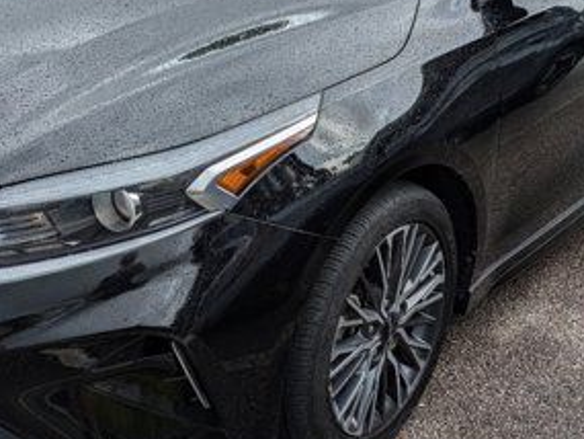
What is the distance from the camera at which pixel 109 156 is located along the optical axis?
6.41ft

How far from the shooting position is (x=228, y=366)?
204cm

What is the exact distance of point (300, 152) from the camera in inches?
82.9

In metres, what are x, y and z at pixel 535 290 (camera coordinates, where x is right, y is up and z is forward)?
(0.83, -0.24, 3.46)

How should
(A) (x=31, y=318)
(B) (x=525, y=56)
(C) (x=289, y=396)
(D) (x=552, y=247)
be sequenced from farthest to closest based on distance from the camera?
(D) (x=552, y=247)
(B) (x=525, y=56)
(C) (x=289, y=396)
(A) (x=31, y=318)

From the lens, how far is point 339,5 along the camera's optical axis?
249cm

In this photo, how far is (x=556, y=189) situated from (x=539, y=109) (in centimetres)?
36

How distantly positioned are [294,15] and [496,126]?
63 centimetres

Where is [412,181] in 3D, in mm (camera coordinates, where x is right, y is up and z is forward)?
(298, 95, 2481)

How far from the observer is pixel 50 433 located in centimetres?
195

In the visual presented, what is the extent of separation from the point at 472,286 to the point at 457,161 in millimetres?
464

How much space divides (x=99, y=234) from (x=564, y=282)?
82.2 inches

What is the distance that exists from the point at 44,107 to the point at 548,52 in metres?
1.47

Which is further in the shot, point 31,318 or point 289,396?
point 289,396

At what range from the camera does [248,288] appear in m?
2.01

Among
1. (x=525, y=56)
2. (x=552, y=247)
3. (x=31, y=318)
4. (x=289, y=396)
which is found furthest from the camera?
(x=552, y=247)

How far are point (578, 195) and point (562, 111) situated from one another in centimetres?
42

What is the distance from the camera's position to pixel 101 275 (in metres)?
1.87

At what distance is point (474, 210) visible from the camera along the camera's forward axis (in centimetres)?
271

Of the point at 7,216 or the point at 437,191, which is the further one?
the point at 437,191

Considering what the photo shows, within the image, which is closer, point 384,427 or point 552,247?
point 384,427

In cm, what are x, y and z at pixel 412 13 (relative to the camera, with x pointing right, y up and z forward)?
(30, 52, 249)

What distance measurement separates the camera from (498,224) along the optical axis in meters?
2.84
